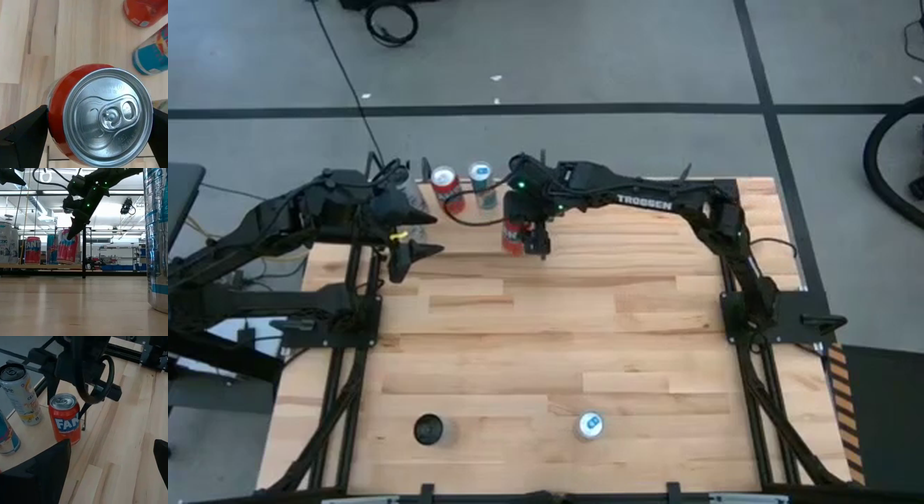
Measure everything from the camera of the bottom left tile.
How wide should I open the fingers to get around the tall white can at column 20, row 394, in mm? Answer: I'd estimate 54 millimeters.
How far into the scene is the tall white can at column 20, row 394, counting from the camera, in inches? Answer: I'd say 12.4 inches.
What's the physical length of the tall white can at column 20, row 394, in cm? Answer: About 15.6 centimeters, I think.
